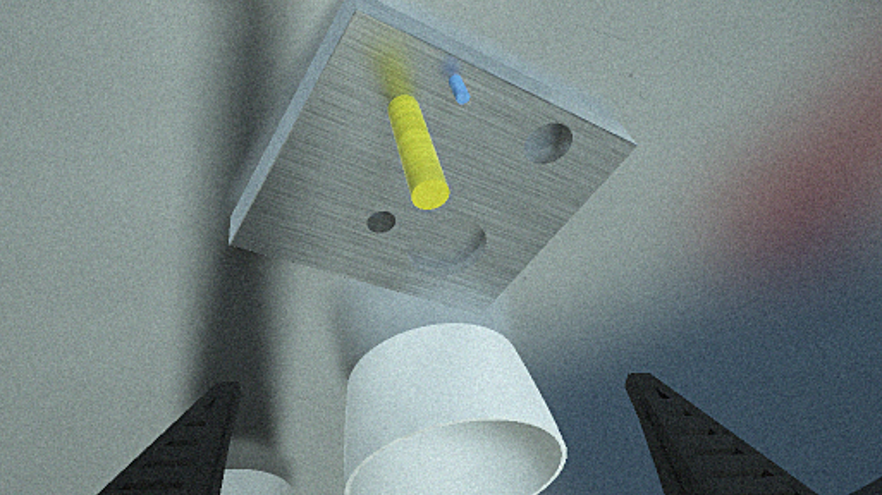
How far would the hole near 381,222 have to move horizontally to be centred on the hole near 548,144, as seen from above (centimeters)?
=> 7.4 cm
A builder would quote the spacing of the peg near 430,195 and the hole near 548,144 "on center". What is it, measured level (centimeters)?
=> 6.1 cm
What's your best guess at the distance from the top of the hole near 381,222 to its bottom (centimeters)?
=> 1.0 cm
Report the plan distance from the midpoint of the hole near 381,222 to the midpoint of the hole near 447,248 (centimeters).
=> 3.5 cm
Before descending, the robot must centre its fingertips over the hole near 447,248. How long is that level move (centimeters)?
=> 6.9 cm
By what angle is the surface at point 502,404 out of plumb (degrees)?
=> 4°
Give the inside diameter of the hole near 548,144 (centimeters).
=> 1.9 cm
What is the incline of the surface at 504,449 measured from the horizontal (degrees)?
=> 83°
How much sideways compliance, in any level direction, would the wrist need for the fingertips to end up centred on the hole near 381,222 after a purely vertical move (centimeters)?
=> 4.2 cm
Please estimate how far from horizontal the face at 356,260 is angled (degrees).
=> 0°
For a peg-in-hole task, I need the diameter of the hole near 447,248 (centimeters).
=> 3.5 cm
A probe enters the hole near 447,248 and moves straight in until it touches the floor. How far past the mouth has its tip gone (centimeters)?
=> 0.6 cm
